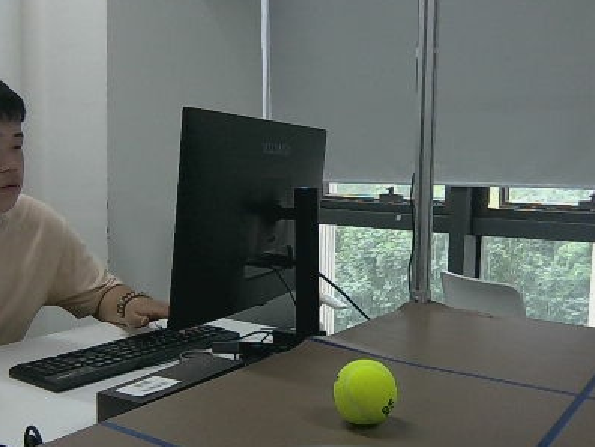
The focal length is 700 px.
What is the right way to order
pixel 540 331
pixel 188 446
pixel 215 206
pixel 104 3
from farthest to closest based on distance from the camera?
pixel 104 3 > pixel 540 331 > pixel 215 206 > pixel 188 446

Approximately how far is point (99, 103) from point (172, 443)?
1.790m

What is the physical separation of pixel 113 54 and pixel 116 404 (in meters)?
1.629

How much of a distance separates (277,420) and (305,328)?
1.471 ft

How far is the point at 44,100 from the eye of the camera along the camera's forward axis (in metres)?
2.400

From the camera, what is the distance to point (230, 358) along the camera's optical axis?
3.601ft

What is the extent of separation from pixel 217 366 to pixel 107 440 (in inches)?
14.99

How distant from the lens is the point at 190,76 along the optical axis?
260.9 centimetres

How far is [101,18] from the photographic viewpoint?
2253 mm

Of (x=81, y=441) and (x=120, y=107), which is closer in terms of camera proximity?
(x=81, y=441)

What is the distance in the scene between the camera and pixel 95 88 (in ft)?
7.500

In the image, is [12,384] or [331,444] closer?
[331,444]

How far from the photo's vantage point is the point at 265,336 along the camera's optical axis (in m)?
1.407

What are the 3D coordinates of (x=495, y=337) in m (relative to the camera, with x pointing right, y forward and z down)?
(0.314, 1.100, 0.182)

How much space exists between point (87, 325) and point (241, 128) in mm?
777

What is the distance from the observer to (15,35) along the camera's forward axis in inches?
93.08

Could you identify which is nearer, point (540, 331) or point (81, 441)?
point (81, 441)

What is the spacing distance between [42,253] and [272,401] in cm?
88.6

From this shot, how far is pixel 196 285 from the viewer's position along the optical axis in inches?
40.17

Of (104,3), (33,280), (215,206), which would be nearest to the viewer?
(215,206)

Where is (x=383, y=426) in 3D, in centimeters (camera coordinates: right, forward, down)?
(9.1, 72.6, 21.3)

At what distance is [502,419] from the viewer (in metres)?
0.749

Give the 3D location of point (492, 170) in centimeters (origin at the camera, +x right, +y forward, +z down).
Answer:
(70.5, 251.9, -19.0)
